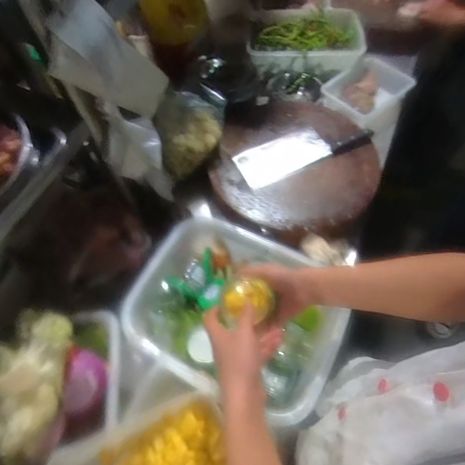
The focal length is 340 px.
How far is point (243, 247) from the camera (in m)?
0.615
